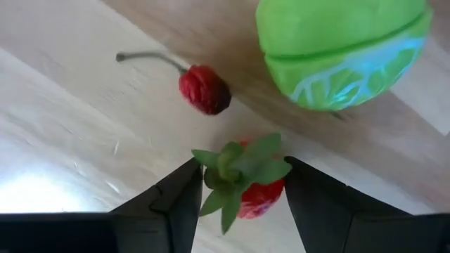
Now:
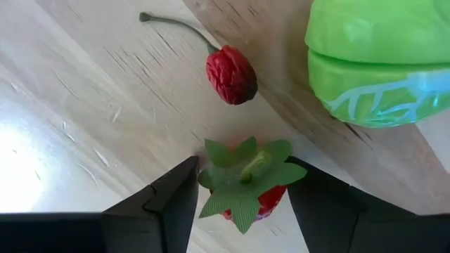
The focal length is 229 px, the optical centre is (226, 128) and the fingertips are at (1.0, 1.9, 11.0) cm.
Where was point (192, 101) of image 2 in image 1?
[178, 119]
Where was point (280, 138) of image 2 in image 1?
[266, 136]
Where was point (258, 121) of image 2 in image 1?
[242, 124]
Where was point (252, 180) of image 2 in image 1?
[241, 180]
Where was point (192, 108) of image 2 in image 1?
[179, 125]
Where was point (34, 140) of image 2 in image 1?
[53, 183]
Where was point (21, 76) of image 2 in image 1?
[32, 131]
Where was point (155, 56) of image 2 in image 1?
[137, 88]
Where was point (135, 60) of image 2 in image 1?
[121, 95]
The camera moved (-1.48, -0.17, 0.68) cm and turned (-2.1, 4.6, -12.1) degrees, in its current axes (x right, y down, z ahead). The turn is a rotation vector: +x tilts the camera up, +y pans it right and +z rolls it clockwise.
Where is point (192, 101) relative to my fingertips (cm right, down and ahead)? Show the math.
Same point in image 1: (178, 119)
Lens distortion: small
Without the rotation = (178, 119) rotated by (2.1, -4.6, 12.1) degrees = (162, 98)
Shift in x = 162 - 192 = -30 px
Pixels from centre = 162 - 226 = -64 px
Depth = (focal length * move right - pixels from centre * move ahead) / shift = (229 * (-1.48) - (-64) * 0.68) / (-30) = (-338.92 - (-43.52)) / (-30) = -295.4 / (-30) = 9.8 cm
Right of the camera = (x - centre x) * depth / focal length = (192 - 226) * 9.8 / 229 = -1.5 cm
Down from the camera = (y - centre y) * depth / focal length = (101 - 128) * 9.8 / 229 = -1.2 cm
Offset = (right, down, depth) - fingertips = (-1.5, -1.2, 9.8) - (1.0, 1.9, 11.0) = (-2.5, -3.1, -1.2) cm
Is that point where the fingertips would close? no
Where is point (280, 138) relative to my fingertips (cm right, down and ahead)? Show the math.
Same point in image 1: (266, 136)
Lens distortion: small
Without the rotation = (266, 136) rotated by (2.1, -4.6, 12.1) degrees = (246, 134)
Shift in x = 246 - 280 = -34 px
Pixels from centre = 246 - 226 = 20 px
Depth = (focal length * move right - pixels from centre * move ahead) / shift = (229 * (-1.48) - 20 * 0.68) / (-34) = (-338.92 - 13.6) / (-34) = -352.52 / (-34) = 10.4 cm
Right of the camera = (x - centre x) * depth / focal length = (280 - 226) * 10.4 / 229 = 2.5 cm
Down from the camera = (y - centre y) * depth / focal length = (138 - 128) * 10.4 / 229 = 0.5 cm
Offset = (right, down, depth) - fingertips = (2.5, 0.5, 10.4) - (1.0, 1.9, 11.0) = (1.5, -1.4, -0.6) cm
Is that point where the fingertips would close? maybe
